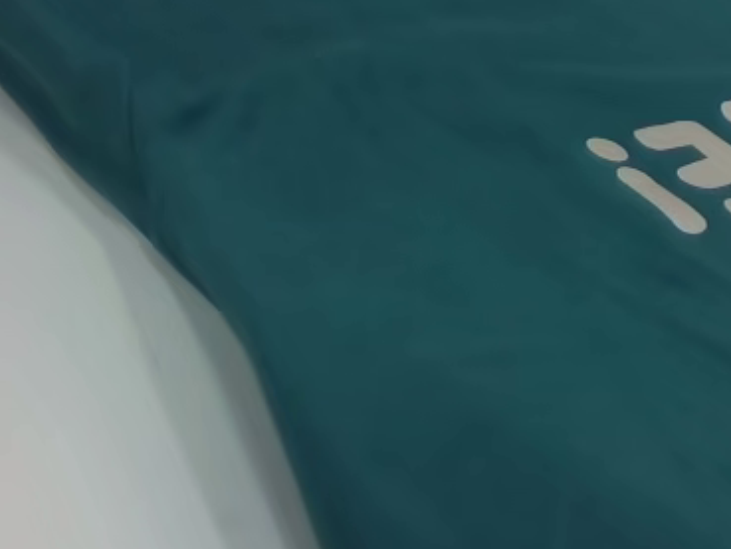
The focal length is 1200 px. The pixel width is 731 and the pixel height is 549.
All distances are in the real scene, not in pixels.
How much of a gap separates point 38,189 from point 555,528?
0.154 metres

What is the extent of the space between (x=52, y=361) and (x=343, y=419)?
0.210 feet

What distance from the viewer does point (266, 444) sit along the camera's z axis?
25.6 centimetres

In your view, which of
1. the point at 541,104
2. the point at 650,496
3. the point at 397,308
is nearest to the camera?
the point at 650,496

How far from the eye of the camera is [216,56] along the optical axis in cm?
36.6

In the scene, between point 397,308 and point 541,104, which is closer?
point 397,308

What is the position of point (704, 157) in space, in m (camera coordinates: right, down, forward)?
(0.105, -0.036, 0.374)

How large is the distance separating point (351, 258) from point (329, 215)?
0.72 inches

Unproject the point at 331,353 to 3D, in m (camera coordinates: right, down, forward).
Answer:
(-0.008, 0.018, 0.273)

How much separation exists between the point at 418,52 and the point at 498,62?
1.06 inches

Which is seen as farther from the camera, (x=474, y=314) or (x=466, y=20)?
(x=466, y=20)

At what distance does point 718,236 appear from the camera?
0.340 metres

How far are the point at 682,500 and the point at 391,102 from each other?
160 millimetres

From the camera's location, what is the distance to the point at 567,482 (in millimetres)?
254

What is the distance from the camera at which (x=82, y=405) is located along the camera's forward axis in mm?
253

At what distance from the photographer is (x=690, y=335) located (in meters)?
0.302

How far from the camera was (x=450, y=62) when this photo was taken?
1.284 feet

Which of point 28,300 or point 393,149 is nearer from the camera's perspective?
point 28,300

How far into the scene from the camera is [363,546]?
0.772 feet

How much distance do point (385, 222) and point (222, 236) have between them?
0.144ft

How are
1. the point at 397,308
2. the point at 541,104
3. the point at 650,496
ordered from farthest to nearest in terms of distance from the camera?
the point at 541,104
the point at 397,308
the point at 650,496

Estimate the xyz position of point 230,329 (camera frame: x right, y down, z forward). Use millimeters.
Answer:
(-31, 13, 282)

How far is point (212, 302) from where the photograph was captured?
0.286 meters
